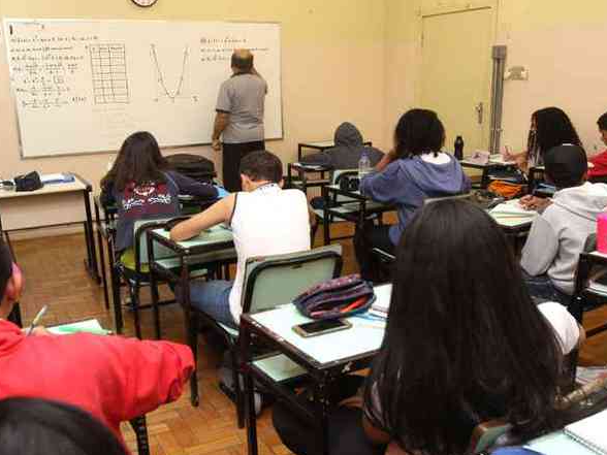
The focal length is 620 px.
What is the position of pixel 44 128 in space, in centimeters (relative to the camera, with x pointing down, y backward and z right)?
(-91, -558, -237)

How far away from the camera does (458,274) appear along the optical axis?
1170 millimetres

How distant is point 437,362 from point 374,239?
8.56 ft

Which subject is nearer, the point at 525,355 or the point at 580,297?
the point at 525,355

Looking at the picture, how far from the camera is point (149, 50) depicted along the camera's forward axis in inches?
231

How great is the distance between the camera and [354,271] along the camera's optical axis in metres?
4.48

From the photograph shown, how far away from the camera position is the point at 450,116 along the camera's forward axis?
646cm

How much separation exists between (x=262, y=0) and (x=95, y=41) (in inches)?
69.8

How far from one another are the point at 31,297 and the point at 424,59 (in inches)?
182

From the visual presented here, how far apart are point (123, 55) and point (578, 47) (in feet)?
13.0

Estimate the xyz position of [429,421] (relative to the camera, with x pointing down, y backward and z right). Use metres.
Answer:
(0.37, -1.20, 0.24)

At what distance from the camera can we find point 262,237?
249 centimetres

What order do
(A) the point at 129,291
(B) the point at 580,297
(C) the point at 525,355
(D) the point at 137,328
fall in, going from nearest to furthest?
1. (C) the point at 525,355
2. (B) the point at 580,297
3. (D) the point at 137,328
4. (A) the point at 129,291

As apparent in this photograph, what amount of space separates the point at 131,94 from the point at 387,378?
17.2ft

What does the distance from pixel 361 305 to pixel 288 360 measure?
32cm

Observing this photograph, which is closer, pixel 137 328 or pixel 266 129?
pixel 137 328

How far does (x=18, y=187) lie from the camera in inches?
156

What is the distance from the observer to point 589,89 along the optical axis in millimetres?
5147

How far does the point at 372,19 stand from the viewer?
707 centimetres

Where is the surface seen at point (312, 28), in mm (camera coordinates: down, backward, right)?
(-2146, -6726, 92)

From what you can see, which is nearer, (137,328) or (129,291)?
(137,328)

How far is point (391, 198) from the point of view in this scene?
11.6 ft

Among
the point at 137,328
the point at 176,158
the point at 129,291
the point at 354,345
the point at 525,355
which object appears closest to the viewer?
the point at 525,355
